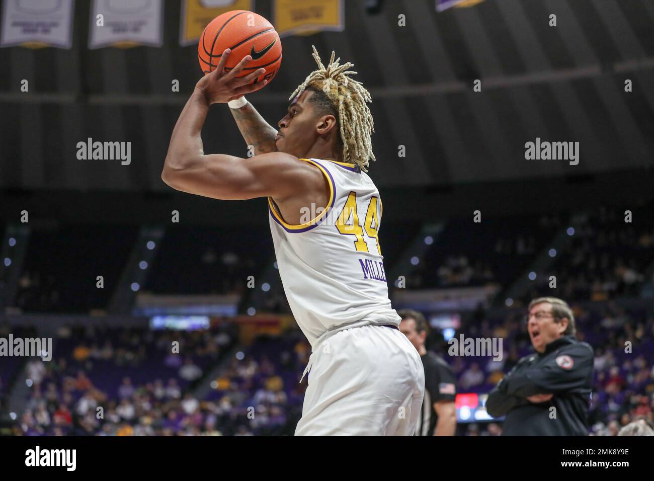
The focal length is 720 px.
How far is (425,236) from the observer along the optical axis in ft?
68.4

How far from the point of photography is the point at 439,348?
15617mm

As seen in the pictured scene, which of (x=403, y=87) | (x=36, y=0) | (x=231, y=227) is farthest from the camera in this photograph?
(x=231, y=227)

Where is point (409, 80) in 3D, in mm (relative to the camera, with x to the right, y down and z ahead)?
(2014, -3911, 17594)

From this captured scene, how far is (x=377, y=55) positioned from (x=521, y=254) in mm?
6852

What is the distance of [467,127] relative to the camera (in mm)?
18047

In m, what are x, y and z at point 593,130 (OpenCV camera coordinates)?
(6.44, -2.65, 17.34)

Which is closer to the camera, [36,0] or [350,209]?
[350,209]

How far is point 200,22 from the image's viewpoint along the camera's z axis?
10641mm

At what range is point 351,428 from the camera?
2.69 meters

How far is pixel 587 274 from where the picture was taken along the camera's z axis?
17.6 meters

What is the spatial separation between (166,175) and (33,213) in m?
18.8

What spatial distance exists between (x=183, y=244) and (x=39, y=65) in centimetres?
632

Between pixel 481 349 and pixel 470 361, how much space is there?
2.15 ft

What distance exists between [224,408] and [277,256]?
43.0 feet

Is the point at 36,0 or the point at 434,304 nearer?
the point at 36,0

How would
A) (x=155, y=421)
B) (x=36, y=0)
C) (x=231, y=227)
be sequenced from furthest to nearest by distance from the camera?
(x=231, y=227) > (x=155, y=421) > (x=36, y=0)

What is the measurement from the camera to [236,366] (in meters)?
18.5

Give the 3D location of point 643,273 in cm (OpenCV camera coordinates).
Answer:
(740, 77, 1680)

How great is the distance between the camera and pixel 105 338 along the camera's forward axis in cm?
1906

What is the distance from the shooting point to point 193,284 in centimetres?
2047

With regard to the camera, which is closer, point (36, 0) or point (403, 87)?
point (36, 0)
